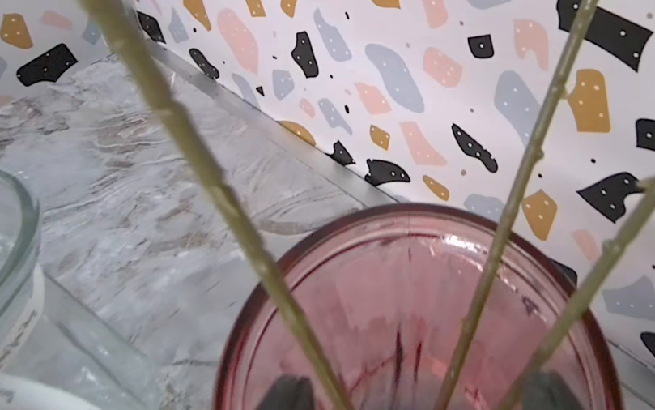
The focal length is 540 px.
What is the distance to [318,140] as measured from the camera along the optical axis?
0.53 meters

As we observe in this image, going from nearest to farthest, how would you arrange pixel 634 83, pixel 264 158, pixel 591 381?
pixel 591 381 < pixel 634 83 < pixel 264 158

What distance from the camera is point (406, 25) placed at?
364 mm

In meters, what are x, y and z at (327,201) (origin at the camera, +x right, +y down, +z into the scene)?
(0.003, -0.006, 0.467)

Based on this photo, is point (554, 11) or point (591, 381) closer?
point (591, 381)

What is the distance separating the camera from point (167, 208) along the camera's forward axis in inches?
18.77

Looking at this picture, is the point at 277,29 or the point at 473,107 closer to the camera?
the point at 473,107

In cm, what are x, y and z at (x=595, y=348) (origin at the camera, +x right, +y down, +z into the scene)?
(7.0, 3.4, 14.1)

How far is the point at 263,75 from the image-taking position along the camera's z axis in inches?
20.81

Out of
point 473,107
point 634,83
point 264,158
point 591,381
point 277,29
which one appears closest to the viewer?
point 591,381

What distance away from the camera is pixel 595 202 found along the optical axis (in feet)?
1.10

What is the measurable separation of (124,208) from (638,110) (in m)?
0.39

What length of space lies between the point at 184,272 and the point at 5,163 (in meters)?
0.21

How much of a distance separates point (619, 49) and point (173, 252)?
0.34 meters

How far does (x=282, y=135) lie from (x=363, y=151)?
8.9cm

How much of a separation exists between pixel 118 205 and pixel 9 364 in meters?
0.26

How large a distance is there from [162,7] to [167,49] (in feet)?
0.17

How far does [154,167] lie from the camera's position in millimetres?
506

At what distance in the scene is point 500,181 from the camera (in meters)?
0.39

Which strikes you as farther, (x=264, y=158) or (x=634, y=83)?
(x=264, y=158)

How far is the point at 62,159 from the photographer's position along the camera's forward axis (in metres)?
0.52

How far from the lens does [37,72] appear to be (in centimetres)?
64.3

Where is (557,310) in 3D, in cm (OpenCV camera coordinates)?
(6.5, 2.7, 15.2)
